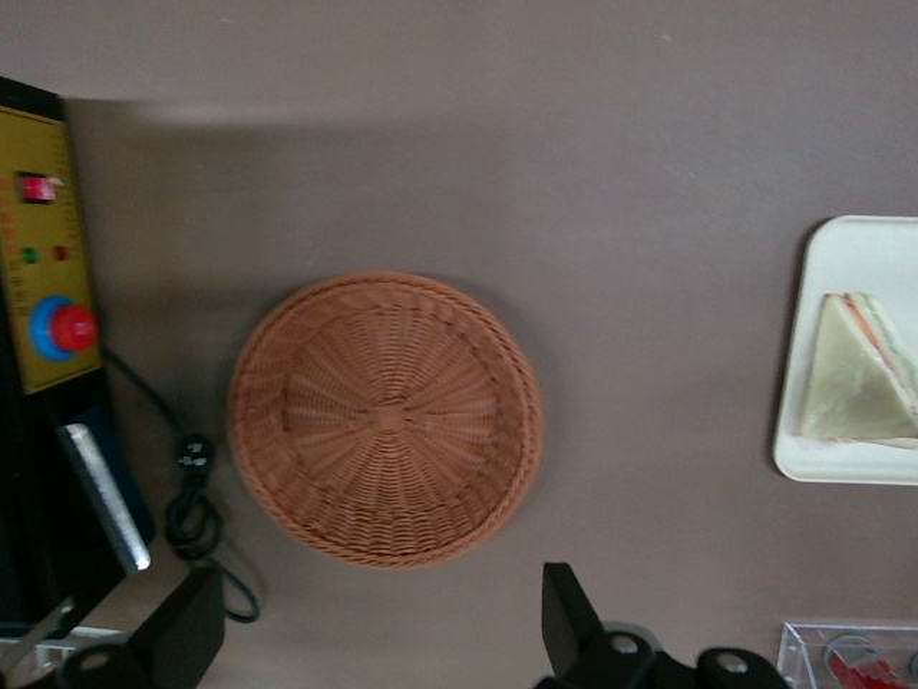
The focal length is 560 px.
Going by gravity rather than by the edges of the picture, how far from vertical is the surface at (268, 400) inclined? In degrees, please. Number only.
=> 35
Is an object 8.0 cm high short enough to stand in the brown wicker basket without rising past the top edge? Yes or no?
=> No
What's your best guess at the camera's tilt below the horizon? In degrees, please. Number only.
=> 78
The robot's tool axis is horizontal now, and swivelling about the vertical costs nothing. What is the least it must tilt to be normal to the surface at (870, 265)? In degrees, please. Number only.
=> 89
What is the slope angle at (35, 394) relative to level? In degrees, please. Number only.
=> 88
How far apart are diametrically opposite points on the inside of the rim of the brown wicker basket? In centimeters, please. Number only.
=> 27.2
